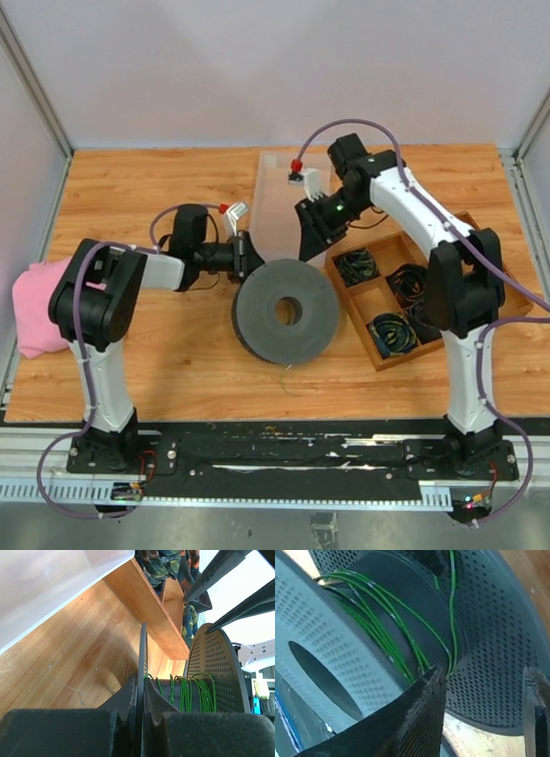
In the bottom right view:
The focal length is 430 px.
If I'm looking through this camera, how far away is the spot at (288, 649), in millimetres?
212 millimeters
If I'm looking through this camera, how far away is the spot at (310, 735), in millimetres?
482 millimeters
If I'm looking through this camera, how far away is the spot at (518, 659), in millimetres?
192 millimeters
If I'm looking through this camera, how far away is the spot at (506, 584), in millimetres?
170 millimeters
